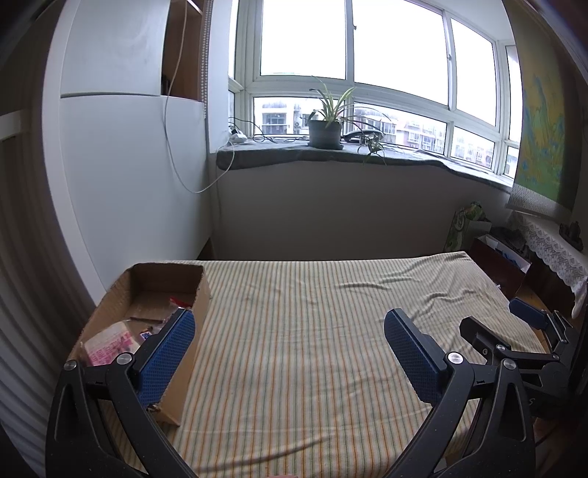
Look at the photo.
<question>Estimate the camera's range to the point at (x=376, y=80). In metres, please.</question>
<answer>It's 1.210 m away.</answer>
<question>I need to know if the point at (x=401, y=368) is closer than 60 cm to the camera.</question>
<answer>Yes.</answer>
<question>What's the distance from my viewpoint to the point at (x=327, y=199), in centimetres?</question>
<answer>Depth: 83.4 cm.</answer>
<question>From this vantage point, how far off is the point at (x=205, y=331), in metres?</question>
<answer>That's 0.312 m.</answer>
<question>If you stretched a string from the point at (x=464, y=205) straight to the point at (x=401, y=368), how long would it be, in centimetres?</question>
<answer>It comes to 96.4 cm.</answer>
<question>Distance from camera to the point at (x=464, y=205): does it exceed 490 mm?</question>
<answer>Yes.</answer>
